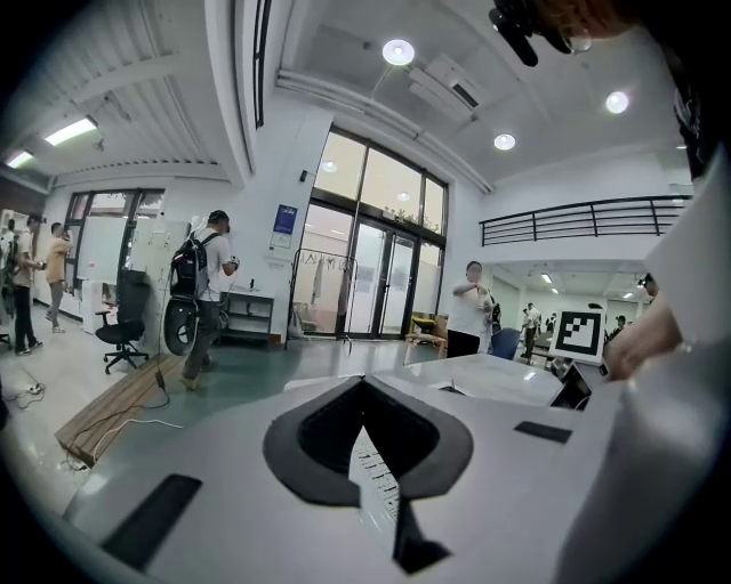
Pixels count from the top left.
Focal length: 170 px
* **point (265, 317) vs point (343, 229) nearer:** Point (265, 317)
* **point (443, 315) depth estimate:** 12.5 feet
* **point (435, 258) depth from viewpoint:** 13.4 feet
